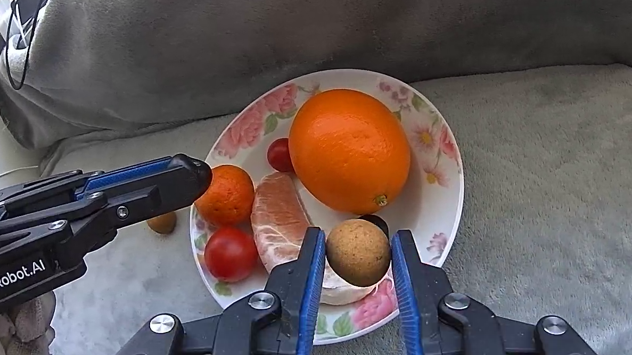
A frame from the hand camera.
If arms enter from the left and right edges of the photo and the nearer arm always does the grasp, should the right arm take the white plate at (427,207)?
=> Yes
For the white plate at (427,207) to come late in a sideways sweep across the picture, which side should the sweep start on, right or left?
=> Left
